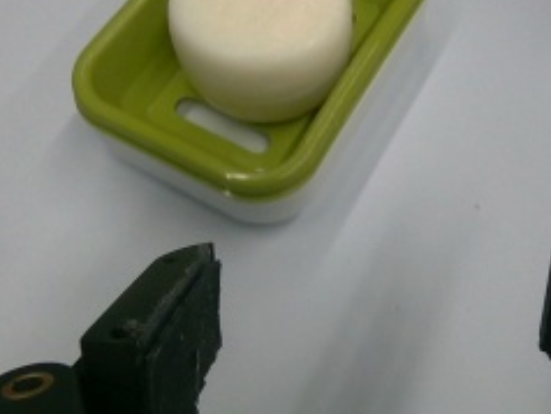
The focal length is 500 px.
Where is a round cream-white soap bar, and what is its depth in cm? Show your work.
Location: (258, 19)
Edges: (174, 45), (350, 45)
Apparent span = 350 - 174 = 176 px
True span ~ 6.0 cm
Distance = focal length * true span / apparent span = 500 * 6.0 / 176 = 17.0 cm
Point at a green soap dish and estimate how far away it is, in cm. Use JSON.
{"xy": [135, 93], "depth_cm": 18.9}
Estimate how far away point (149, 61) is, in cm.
19.0
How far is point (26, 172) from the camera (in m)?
0.199
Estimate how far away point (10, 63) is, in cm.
21.9
